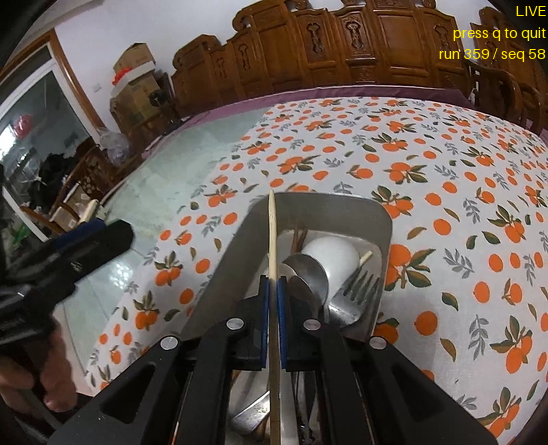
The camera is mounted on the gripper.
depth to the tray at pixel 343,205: 171 mm
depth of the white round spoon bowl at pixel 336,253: 167 mm
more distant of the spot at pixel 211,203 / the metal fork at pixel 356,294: the spot at pixel 211,203
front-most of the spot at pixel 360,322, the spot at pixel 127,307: the spot at pixel 360,322
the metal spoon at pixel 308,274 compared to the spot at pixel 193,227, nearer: the metal spoon at pixel 308,274
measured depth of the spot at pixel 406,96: 620 mm
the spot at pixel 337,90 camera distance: 809 mm
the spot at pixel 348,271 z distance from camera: 160 mm
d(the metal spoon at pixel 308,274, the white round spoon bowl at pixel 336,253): 32 mm
